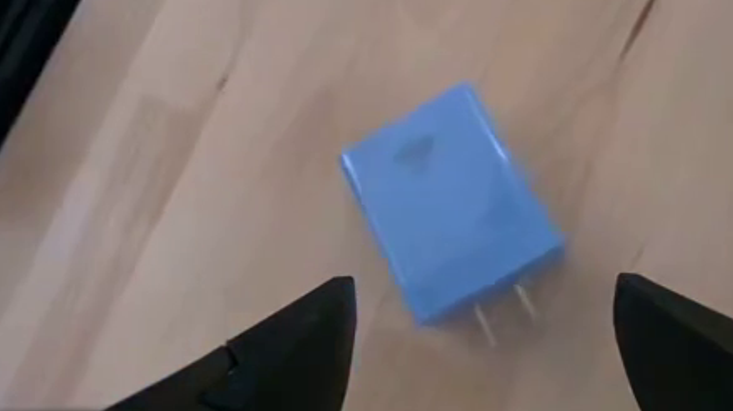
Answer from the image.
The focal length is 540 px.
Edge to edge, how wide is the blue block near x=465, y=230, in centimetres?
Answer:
Roughly 4.3 centimetres.
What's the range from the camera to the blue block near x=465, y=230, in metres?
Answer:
The depth is 0.144 metres.
